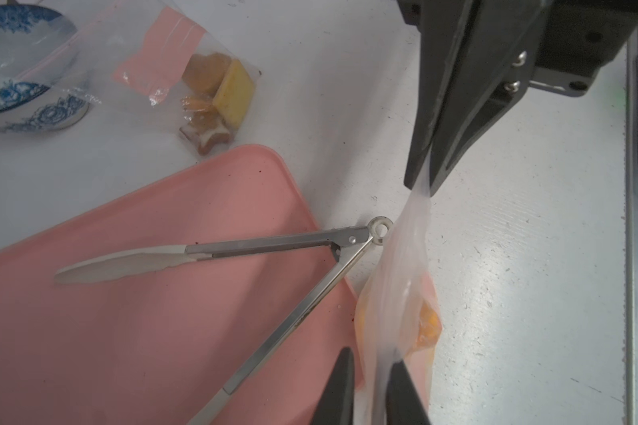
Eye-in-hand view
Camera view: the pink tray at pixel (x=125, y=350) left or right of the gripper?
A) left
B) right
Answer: A) left
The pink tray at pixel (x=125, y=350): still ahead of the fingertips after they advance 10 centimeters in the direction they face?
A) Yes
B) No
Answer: B) No
